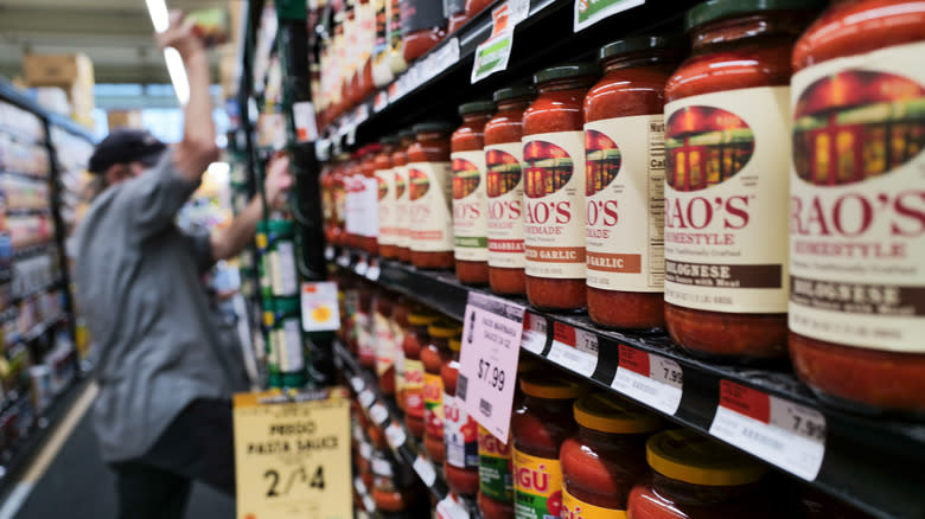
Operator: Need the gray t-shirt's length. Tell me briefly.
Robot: The maximum extent of the gray t-shirt is roughly 2 ft.
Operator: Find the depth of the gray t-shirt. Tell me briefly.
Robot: The camera sees the gray t-shirt at a depth of 6 ft.
